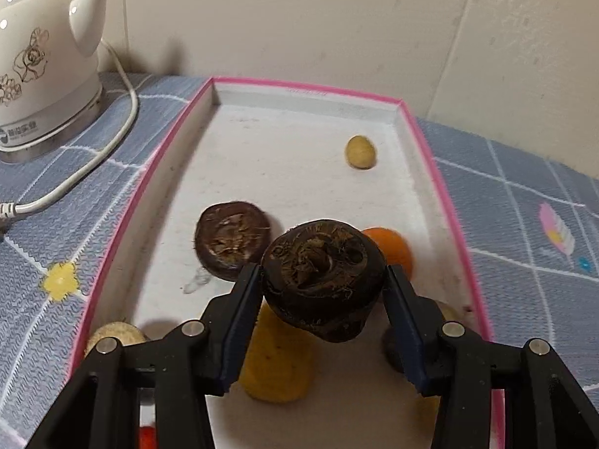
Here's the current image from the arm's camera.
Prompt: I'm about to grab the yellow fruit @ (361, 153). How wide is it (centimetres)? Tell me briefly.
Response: Somewhere near 2.3 centimeters.

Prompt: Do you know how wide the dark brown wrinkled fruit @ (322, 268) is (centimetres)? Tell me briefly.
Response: 4.3 centimeters, roughly.

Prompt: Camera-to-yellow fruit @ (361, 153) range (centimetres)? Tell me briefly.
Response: Approximately 22.3 centimeters.

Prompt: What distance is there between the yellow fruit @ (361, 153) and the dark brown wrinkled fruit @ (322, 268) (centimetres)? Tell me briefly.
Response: 13.8 centimeters

